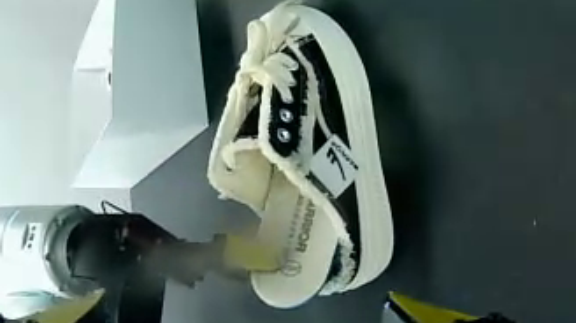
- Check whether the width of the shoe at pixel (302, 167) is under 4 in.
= No.
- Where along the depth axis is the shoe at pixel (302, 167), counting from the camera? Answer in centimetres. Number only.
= 24
